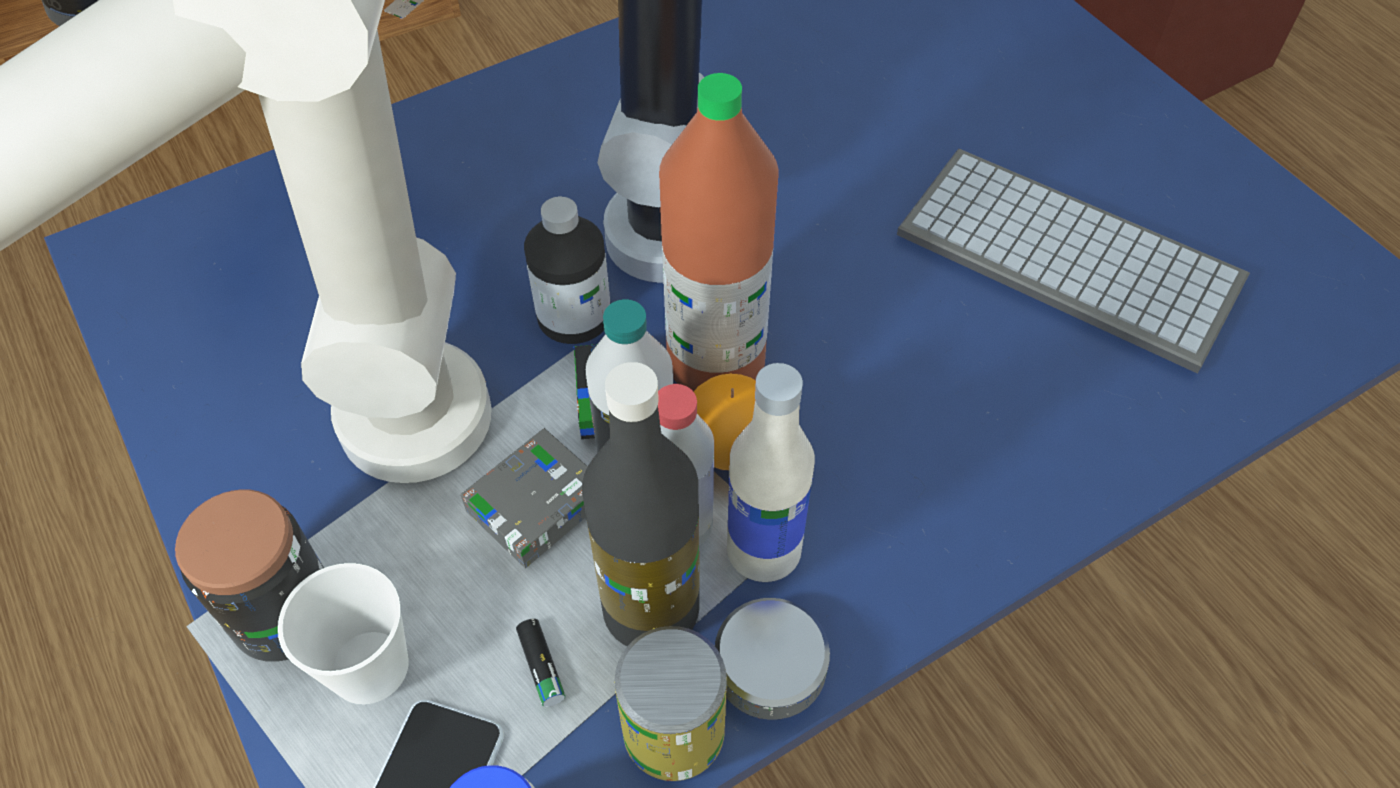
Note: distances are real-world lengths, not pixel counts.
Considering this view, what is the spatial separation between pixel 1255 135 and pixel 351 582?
2121 millimetres

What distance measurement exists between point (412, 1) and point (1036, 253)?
6.188 feet

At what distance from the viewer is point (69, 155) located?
62.5 centimetres

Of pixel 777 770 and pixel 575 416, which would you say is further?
pixel 777 770

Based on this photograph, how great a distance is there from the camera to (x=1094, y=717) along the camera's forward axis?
167.1cm

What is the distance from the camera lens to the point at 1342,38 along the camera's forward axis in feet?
8.244

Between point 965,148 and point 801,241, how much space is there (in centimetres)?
21.6

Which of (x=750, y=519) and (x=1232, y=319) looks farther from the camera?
(x=1232, y=319)

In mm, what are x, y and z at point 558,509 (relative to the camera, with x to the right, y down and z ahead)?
(-112, 92, 934)

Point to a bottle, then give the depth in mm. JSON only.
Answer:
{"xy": [770, 480], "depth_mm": 809}

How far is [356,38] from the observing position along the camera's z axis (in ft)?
2.029

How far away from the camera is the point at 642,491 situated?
725 millimetres

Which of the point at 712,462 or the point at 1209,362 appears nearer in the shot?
the point at 712,462

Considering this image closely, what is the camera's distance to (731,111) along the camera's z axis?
0.802 m

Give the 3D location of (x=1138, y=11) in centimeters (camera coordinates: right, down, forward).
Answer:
(80.0, -69.7, 214.5)

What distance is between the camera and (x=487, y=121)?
123.4cm

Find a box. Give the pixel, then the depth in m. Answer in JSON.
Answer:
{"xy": [530, 497], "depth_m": 0.940}

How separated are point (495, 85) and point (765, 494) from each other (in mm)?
659

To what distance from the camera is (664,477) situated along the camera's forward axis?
28.64 inches
